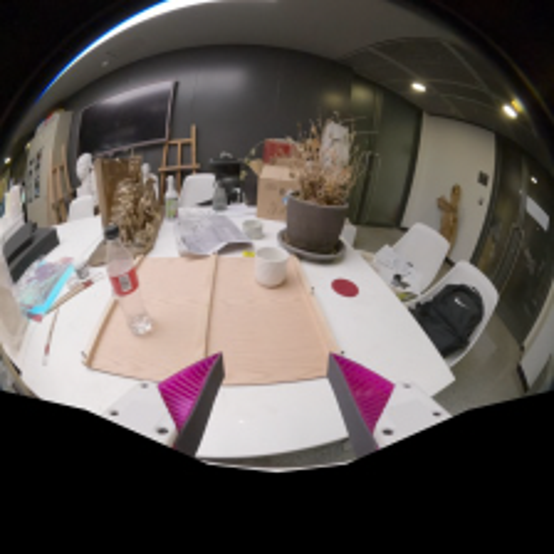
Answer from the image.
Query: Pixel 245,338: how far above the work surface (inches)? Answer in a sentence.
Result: It's 0.0 inches up.
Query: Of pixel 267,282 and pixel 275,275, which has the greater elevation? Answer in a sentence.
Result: It's pixel 275,275.
